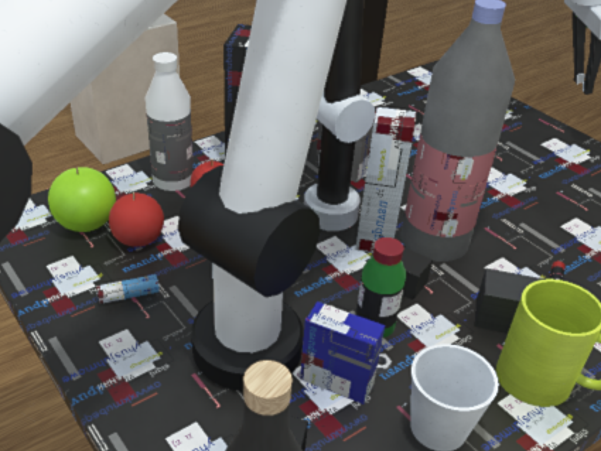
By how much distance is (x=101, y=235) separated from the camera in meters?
0.896

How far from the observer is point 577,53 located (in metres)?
1.047

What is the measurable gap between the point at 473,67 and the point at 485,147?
0.317 ft

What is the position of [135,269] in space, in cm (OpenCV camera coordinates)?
(-20.3, 5.4, 84.9)

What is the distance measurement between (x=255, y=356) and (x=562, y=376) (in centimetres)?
30.0

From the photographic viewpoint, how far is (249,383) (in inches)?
17.01

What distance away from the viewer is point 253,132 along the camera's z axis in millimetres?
582

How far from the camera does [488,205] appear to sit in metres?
0.996

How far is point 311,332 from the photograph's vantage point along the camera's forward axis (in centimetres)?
68.2

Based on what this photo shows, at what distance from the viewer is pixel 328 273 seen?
2.836 ft

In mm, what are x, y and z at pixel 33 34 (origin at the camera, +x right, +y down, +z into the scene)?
(-150, -107, 390)

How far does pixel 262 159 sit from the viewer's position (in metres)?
0.589

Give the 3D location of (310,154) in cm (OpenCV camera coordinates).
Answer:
(1.4, -10.7, 107.6)

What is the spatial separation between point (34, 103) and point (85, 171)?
48.9cm

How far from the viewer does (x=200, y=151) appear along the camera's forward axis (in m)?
1.066
